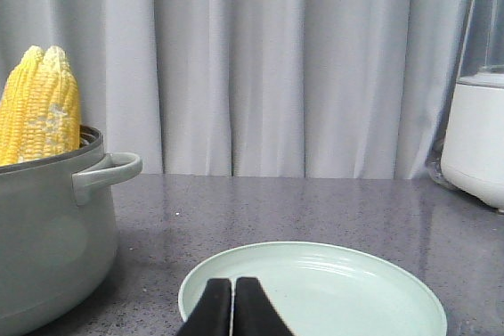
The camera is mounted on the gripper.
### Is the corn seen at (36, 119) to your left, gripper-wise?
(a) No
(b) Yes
b

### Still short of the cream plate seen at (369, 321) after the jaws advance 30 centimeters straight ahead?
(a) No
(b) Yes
a

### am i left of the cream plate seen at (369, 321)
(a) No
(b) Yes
b

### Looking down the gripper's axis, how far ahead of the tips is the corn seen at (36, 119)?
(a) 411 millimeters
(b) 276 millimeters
b

